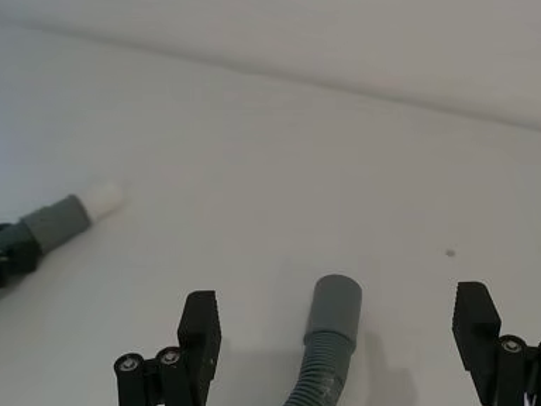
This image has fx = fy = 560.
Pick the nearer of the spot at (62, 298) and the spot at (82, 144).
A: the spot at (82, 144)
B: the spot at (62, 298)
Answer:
B
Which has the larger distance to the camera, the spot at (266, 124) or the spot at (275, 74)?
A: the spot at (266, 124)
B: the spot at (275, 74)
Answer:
B
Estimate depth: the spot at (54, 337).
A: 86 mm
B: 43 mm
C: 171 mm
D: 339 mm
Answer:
D
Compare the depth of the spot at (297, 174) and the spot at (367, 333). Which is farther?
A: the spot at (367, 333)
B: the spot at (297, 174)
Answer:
B
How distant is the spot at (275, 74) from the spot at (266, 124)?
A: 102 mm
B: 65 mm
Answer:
A
